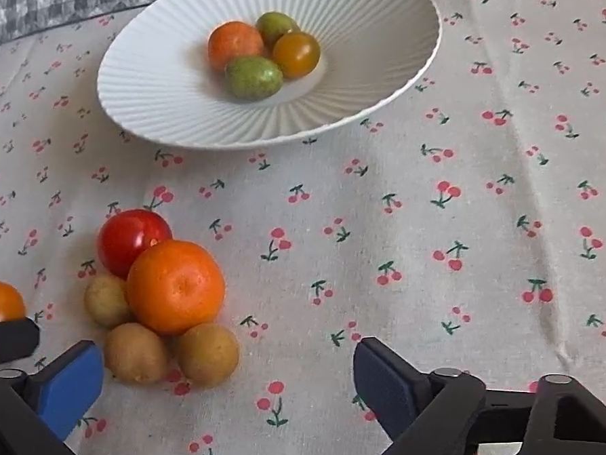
Prompt: Once the picture is rotated 180 degrees, which would have the smaller top-origin y pixel value, the green fruit near (249, 76) or the red tomato near (129, 232)?
Response: The red tomato

Prompt: Tap the green fruit near (249, 76) on its side nearest the red tomato near (129, 232). Does it scoot right or left as the camera sees it?
Response: Right

Prompt: Between the red tomato near (129, 232) and the green fruit near (249, 76), which would min() with key set to pixel x return, the red tomato near (129, 232) or the green fruit near (249, 76)?
Response: The red tomato

Prompt: If the photo were rotated 90 degrees clockwise, which would be further left: the red tomato near (129, 232) or the green fruit near (249, 76)?
Response: The red tomato

Prompt: Suppose a half-photo thumbnail must include the part of the cherry-print cloth near (562, 202). Which half, right or left, should it show?
Response: Right

